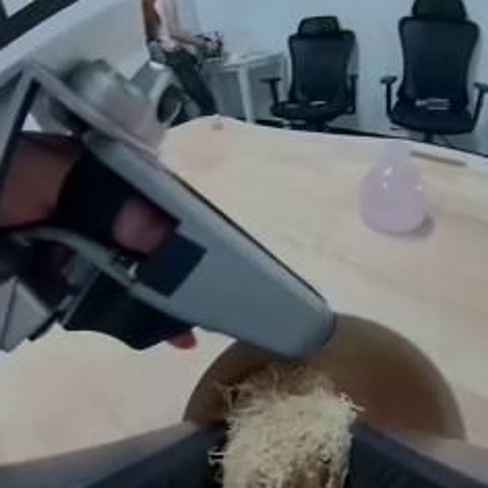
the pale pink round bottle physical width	0.068 m
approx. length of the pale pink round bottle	0.099 m
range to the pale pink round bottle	0.324 m
